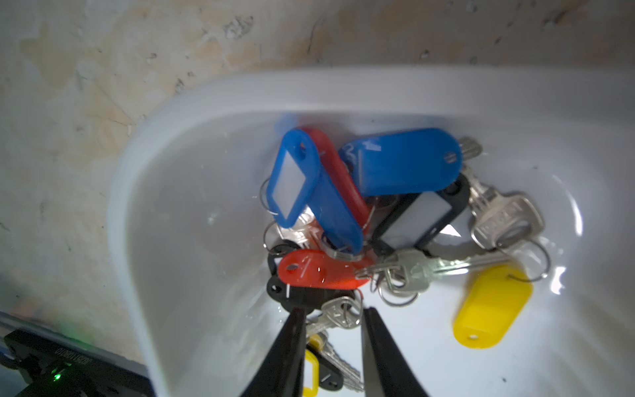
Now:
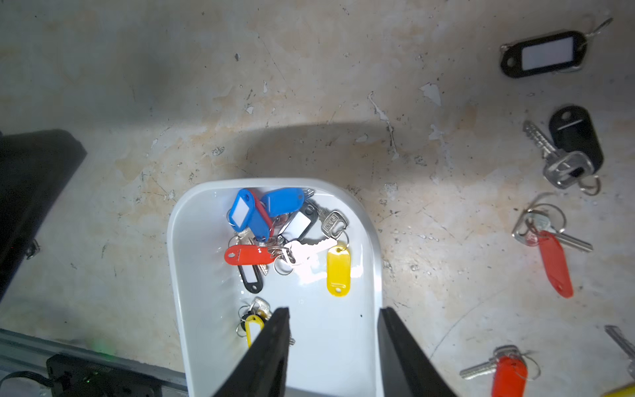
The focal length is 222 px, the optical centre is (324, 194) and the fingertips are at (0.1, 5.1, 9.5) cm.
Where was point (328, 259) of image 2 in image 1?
[474, 287]
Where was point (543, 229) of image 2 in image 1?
out of view
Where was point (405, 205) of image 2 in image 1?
out of view
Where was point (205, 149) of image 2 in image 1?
[207, 22]
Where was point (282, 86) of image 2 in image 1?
out of view
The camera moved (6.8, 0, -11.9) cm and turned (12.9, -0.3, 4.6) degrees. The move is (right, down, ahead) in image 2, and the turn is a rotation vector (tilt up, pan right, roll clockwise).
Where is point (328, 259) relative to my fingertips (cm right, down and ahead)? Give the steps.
In image 1: (474, 287)
Lens distortion: small
Without the rotation = (474, 287) rotated by (-12.9, 0.3, -4.6) degrees = (505, 339)
Disparity in x = 505 - 328 = 177 px
Pixels from centre = 505 - 324 = 181 px
Depth = (focal length * move right - pixels from centre * move ahead) / disparity = (222 * 6.8 - 181 * (-11.9)) / 177 = (1509.6 - (-2153.9)) / 177 = 3663.5 / 177 = 20.7 cm
Right of the camera ~ 0.4 cm
Down from the camera ~ 5.6 cm
Offset = (right, down, depth) - fingertips = (0.4, 5.6, 20.7) - (0.1, 5.1, 9.5) = (0.3, 0.5, 11.2) cm
Between the fingers? no
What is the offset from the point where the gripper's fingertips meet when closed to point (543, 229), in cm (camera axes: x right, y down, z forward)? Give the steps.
In image 1: out of view, so can't triangulate
Depth ~ 17.1 cm
Right of the camera = (x - centre x) * depth / focal length = (543 - 324) * 17.1 / 222 = 16.9 cm
Down from the camera = (y - centre y) * depth / focal length = (229 - 194) * 17.1 / 222 = 2.7 cm
Offset = (right, down, depth) - fingertips = (16.9, 2.7, 17.1) - (0.1, 5.1, 9.5) = (16.8, -2.4, 7.6) cm
Between the fingers? no
